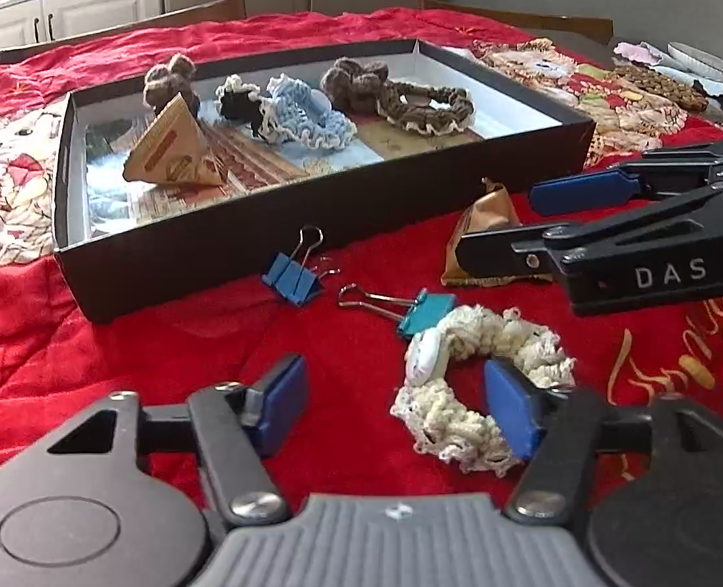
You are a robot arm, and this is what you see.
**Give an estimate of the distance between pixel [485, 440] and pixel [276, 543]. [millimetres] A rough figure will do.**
101 millimetres

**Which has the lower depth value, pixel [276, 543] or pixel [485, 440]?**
Pixel [276, 543]

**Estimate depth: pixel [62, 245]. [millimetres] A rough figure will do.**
176 millimetres

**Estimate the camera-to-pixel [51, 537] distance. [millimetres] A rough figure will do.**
49 millimetres

